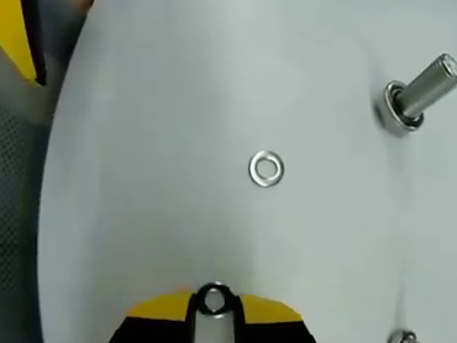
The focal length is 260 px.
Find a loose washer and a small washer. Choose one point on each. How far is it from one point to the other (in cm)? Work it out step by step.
Loose washer: at (266, 169), depth ≈ 13.5 cm
Small washer: at (213, 299), depth ≈ 12.1 cm
Offset across the image ≈ 7.0 cm
Depth offset = 13.5 - 12.1 = 1.4 cm
Total distance = √(offset across the image² + depth offset²) = √(7.0² + 1.4²) = 7.1 cm
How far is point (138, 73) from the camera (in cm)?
15.1
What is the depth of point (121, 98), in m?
0.15
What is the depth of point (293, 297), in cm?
12.0
